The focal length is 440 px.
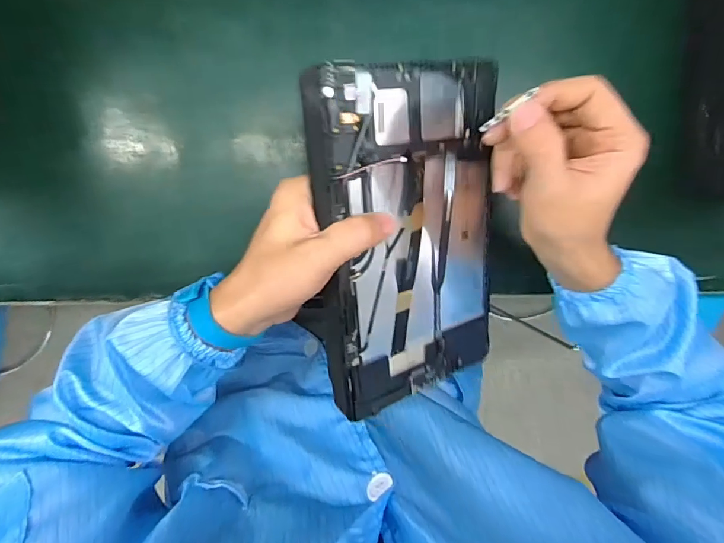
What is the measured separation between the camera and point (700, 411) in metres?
0.35

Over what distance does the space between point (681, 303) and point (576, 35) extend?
0.855 feet

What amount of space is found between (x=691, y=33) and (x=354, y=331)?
381 millimetres

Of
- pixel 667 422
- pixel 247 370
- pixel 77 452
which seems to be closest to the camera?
pixel 77 452

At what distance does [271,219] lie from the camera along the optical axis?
27.8 centimetres

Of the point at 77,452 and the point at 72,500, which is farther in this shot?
the point at 77,452

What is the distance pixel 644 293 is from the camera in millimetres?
322

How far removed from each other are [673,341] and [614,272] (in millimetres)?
81

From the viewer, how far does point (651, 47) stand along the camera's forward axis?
0.40m

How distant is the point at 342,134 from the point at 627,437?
32.4 centimetres

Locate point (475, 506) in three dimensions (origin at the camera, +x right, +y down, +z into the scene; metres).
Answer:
(0.074, 0.155, 0.291)

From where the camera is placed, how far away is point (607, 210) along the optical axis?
0.944 ft

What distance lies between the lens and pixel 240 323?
277mm

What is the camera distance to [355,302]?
293mm

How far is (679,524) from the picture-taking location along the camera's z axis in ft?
0.95

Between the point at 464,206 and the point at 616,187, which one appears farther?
the point at 464,206

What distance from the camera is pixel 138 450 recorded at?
0.34 metres

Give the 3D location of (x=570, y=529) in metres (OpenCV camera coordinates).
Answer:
(0.129, 0.161, 0.277)

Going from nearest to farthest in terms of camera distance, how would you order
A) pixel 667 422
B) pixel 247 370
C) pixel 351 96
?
pixel 351 96 → pixel 667 422 → pixel 247 370

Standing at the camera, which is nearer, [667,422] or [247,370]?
[667,422]

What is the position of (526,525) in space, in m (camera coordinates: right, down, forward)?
(0.104, 0.162, 0.283)

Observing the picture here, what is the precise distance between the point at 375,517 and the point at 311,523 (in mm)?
45

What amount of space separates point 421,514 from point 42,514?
24.0cm
